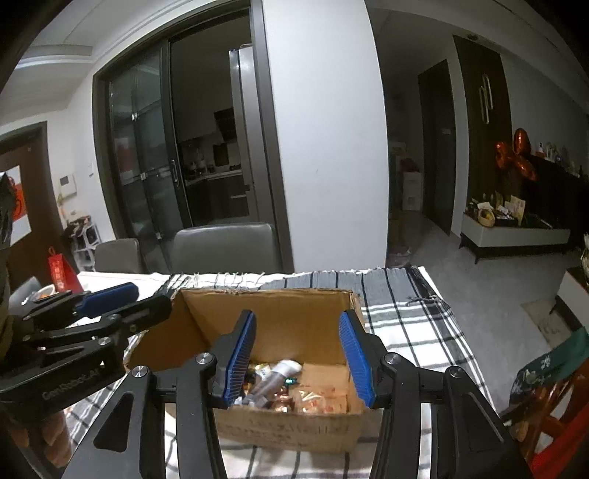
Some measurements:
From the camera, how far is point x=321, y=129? I'd estimate 1074 millimeters.
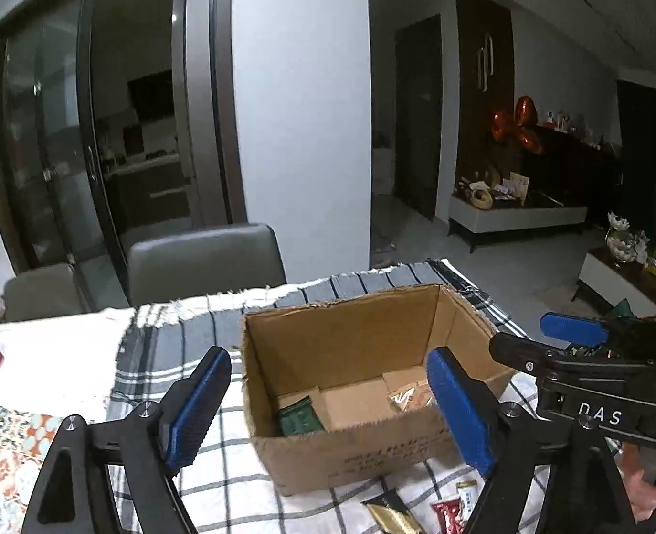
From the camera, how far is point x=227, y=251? I'd estimate 621 millimeters.
